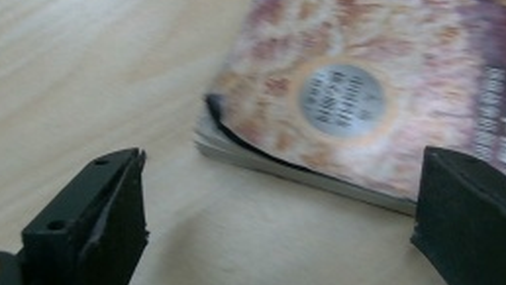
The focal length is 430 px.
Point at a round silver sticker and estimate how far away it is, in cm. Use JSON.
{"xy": [342, 95], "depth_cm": 11.9}
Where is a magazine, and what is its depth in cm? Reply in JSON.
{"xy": [452, 30], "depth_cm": 12.6}
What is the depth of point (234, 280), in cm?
10.9
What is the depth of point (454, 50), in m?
0.123
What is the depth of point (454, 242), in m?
0.080
